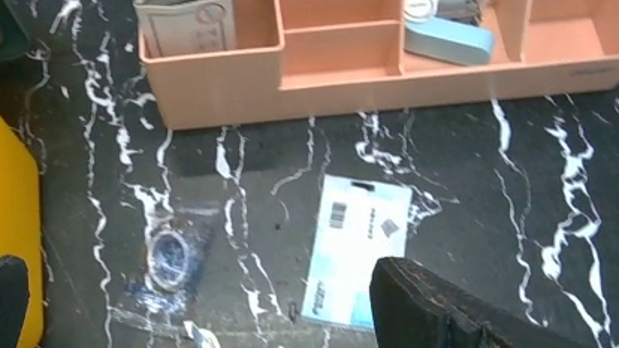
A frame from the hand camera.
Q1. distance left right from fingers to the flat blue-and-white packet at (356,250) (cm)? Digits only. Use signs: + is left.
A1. -9.3

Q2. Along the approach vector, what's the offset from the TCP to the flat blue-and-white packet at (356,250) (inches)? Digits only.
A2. 5.4

